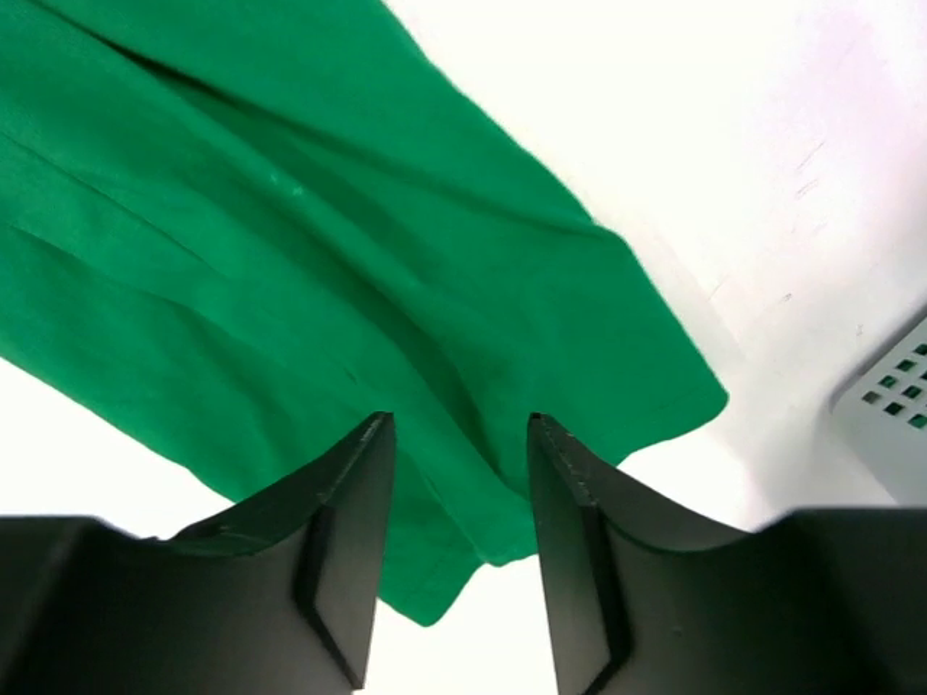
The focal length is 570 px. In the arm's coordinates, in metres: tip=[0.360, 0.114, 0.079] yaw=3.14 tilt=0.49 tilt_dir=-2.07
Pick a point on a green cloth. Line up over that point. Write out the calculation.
Green cloth: pixel (271, 238)
Going straight down, the gripper lands at: (417, 332)
Gap right in the picture ≈ -0.045 m
Gap up in the picture ≈ 0.039 m
Picture right, in the arm's axes = (cos(yaw), sin(yaw)) = (cos(3.14), sin(3.14)) = (-1.000, 0.002)
Picture up, in the arm's axes = (-sin(yaw), cos(yaw)) = (-0.002, -1.000)
Move = gap right · picture right + gap up · picture up = -0.045 · (-1.000, 0.002) + 0.039 · (-0.002, -1.000) = (0.045, -0.039) m
Goal = tip + move = (0.360, 0.114) + (0.045, -0.039) = (0.405, 0.075) m
Distance to move = √(0.045² + (-0.039)²) = 0.060 m
Already lined up (within 0.02 m)? 0.060 ≥ 0.02, so no
